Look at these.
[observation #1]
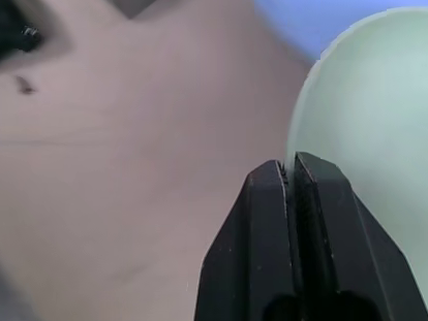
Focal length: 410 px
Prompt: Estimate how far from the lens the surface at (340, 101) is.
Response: approximately 13.1 centimeters

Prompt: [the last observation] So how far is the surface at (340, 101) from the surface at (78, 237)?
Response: approximately 13.6 centimeters

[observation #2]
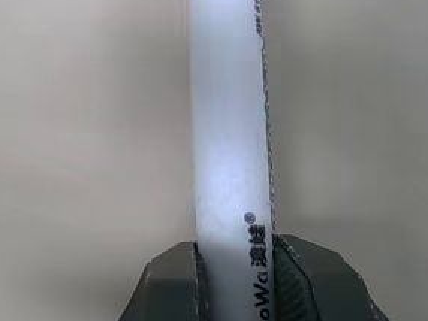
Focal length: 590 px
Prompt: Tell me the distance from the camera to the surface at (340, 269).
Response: approximately 7.8 centimeters

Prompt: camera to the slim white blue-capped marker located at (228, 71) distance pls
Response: approximately 10.2 centimeters

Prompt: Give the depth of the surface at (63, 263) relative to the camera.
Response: approximately 11.9 centimeters

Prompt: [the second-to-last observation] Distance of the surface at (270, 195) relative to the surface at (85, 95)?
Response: approximately 17.7 centimeters

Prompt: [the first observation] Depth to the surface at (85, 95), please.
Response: approximately 22.8 centimeters

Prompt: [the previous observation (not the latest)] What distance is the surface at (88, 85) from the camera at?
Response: approximately 23.1 centimeters

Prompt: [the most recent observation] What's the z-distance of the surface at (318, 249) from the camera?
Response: approximately 8.6 centimeters

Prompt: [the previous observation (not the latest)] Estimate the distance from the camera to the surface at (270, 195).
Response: approximately 7.5 centimeters

